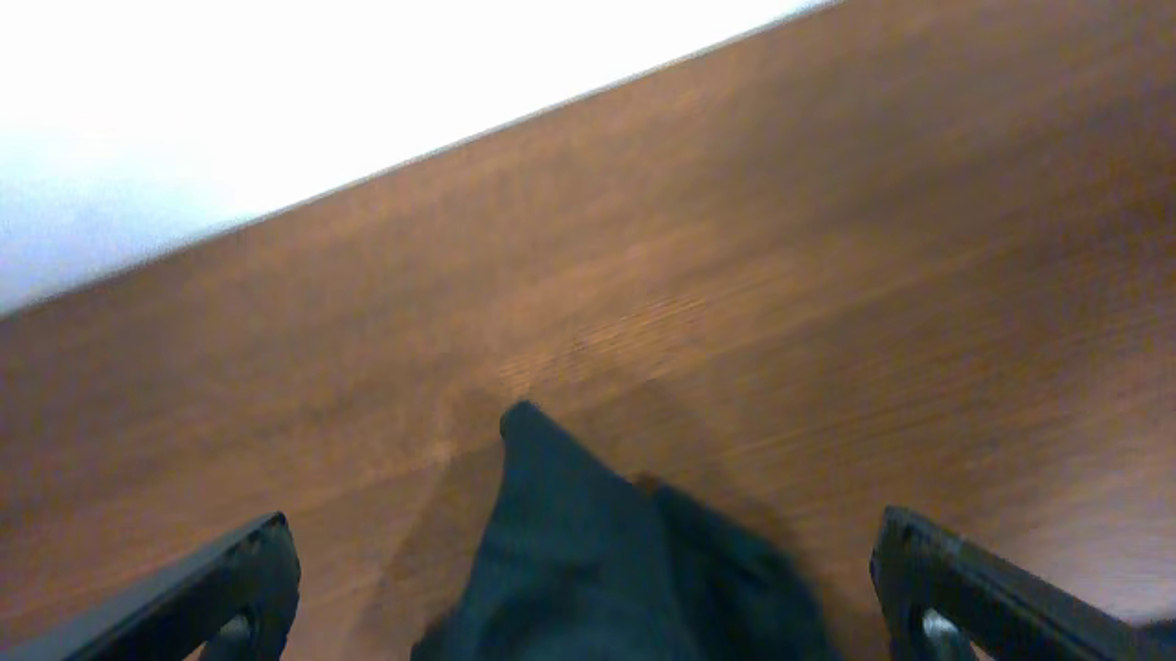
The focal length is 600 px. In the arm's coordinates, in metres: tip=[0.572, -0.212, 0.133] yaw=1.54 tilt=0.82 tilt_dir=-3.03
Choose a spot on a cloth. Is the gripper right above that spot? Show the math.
Cloth: pixel (618, 575)
Where the gripper would land: (638, 549)
Gap right in the image ≈ -0.008 m
Gap up in the image ≈ -0.009 m
Image right, in the arm's axes = (cos(yaw), sin(yaw)) = (cos(1.54), sin(1.54)) = (0.031, 1.000)
Image up, in the arm's axes = (-sin(yaw), cos(yaw)) = (-1.000, 0.031)
Move = gap right × image right + gap up × image up = -0.008 × (0.031, 1.000) + (-0.009) × (-1.000, 0.031) = (0.009, -0.008) m
Goal = tip + move = (0.572, -0.212) + (0.009, -0.008) = (0.581, -0.220) m
Distance to move = √(0.009² + (-0.008)²) = 0.012 m
Lined up (within 0.02 m)? 0.012 < 0.02, so yes
